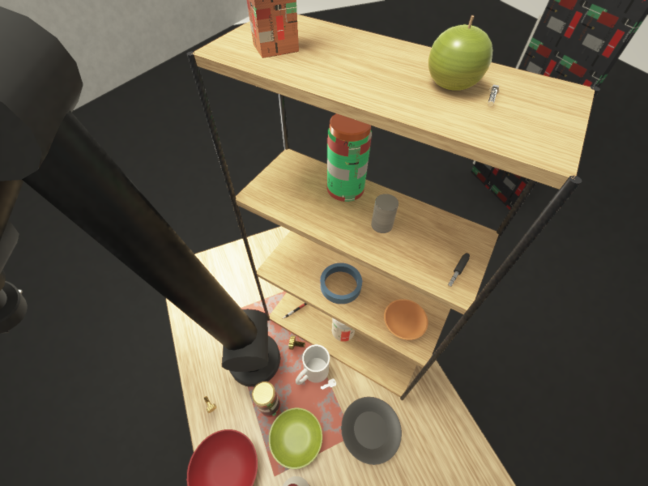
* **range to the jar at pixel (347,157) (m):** 0.525
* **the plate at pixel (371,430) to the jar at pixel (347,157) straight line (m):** 0.681
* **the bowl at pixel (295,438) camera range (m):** 0.832
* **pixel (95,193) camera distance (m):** 0.378
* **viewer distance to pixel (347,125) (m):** 0.507
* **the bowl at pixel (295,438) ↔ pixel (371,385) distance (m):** 0.233
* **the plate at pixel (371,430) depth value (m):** 0.843
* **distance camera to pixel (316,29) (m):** 0.458
